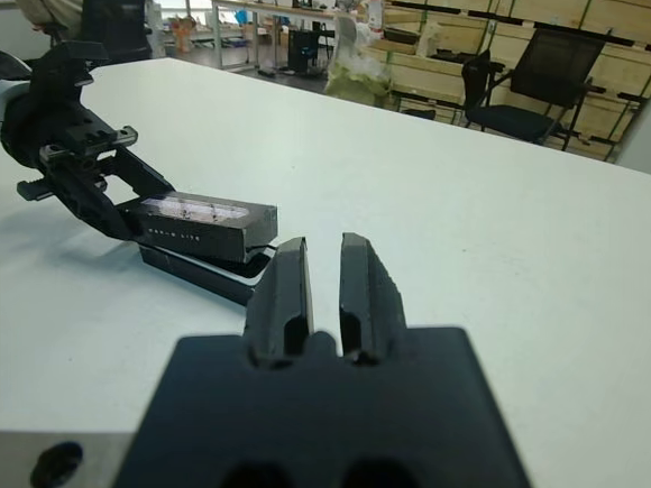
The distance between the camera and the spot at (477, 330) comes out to 237 millimeters.
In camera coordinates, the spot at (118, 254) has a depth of 267 millimeters.
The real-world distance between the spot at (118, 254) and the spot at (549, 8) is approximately 3064 millimeters.
